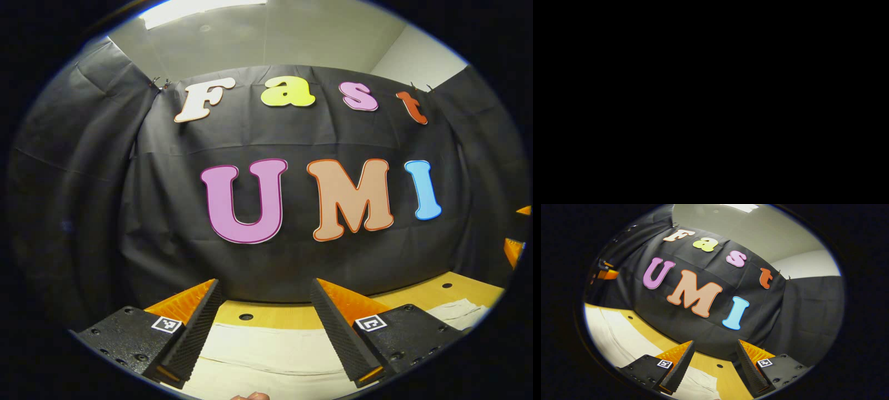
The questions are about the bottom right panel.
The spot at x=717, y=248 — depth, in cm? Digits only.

67.6

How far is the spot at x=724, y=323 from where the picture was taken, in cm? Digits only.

68.6

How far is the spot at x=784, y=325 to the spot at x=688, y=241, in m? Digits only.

1.377

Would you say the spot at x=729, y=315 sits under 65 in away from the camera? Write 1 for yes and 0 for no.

1

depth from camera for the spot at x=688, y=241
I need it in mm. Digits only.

591

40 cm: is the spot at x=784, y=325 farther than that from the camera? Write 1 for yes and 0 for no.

1

